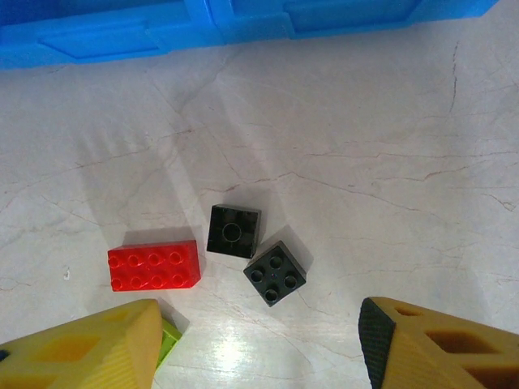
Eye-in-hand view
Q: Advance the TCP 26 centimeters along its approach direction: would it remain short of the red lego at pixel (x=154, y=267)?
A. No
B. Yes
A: A
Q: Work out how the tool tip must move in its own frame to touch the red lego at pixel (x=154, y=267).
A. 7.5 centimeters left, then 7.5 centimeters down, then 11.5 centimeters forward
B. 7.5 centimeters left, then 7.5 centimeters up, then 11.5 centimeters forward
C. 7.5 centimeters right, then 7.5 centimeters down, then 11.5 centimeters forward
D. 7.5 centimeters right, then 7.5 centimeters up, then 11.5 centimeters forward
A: A
